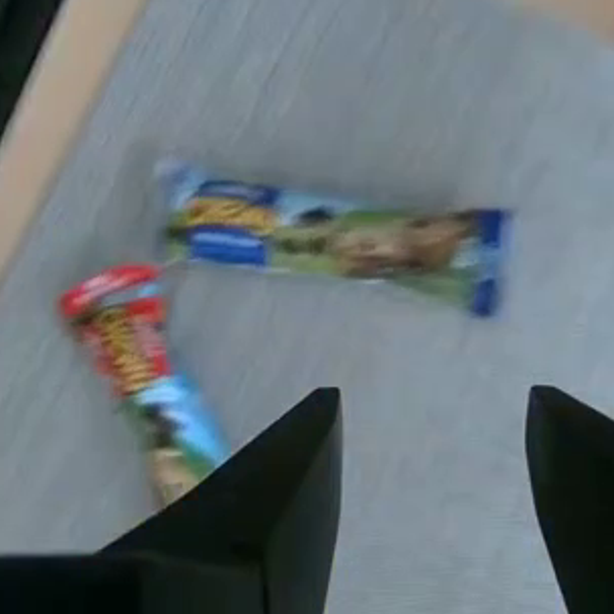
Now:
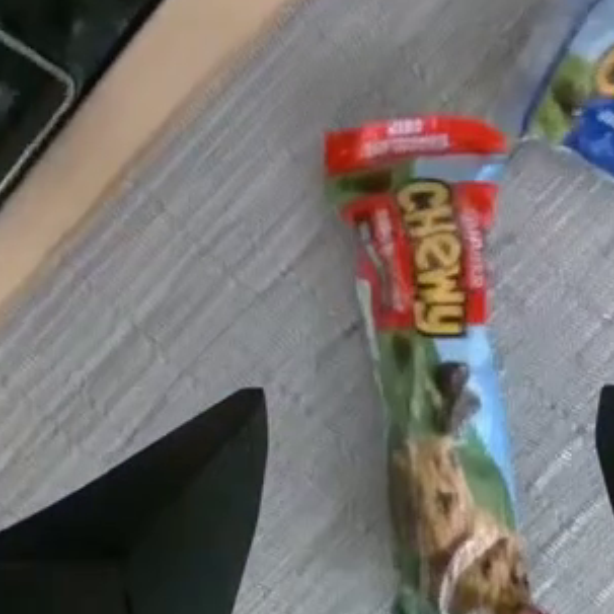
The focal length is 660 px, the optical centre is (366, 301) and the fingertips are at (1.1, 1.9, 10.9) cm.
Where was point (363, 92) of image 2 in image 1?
[76, 267]
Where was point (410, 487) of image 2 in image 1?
[156, 486]
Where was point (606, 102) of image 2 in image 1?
[195, 229]
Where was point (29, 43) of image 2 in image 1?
out of view
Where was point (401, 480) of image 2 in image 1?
[152, 485]
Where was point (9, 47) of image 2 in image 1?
out of view
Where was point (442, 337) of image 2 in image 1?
[140, 391]
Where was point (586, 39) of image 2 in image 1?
[175, 199]
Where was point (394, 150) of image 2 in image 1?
[95, 296]
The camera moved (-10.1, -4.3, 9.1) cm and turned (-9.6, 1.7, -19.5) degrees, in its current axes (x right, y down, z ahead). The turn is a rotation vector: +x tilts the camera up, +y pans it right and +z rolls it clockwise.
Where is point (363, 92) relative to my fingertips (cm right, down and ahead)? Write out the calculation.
Match in image 1: (76, 267)
Lens distortion: small
Corrected for the turn = (76, 267) rotated by (9.6, -1.7, 19.5) degrees = (90, 51)
Disparity in x = 90 - 363 = -273 px
Pixels from centre = 90 - 366 = -276 px
Depth = (focal length * move right - pixels from centre * move ahead) / disparity = (660 * (-10.1) - (-276) * 9.1) / (-273) = (-6666 - (-2511.6)) / (-273) = -4154.4 / (-273) = 15.2 cm
Right of the camera = (x - centre x) * depth / focal length = (363 - 366) * 15.2 / 660 = -0.1 cm
Down from the camera = (y - centre y) * depth / focal length = (92 - 301) * 15.2 / 660 = -4.8 cm
Offset = (right, down, depth) - fingertips = (-0.1, -4.8, 15.2) - (1.1, 1.9, 10.9) = (-1.2, -6.7, 4.3) cm
Between the fingers? no
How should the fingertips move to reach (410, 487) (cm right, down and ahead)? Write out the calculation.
Match in image 1: (156, 486)
Lens distortion: small
Corrected for the turn = (156, 486) rotated by (9.6, -1.7, 19.5) degrees = (109, 292)
Disparity in x = 109 - 410 = -301 px
Pixels from centre = 109 - 366 = -257 px
Depth = (focal length * move right - pixels from centre * move ahead) / disparity = (660 * (-10.1) - (-257) * 9.1) / (-301) = (-6666 - (-2338.7)) / (-301) = -4327.3 / (-301) = 14.4 cm
Right of the camera = (x - centre x) * depth / focal length = (410 - 366) * 14.4 / 660 = 1.0 cm
Down from the camera = (y - centre y) * depth / focal length = (487 - 301) * 14.4 / 660 = 4.1 cm
Offset = (right, down, depth) - fingertips = (1.0, 4.1, 14.4) - (1.1, 1.9, 10.9) = (-0.1, 2.2, 3.5) cm
Between the fingers? no
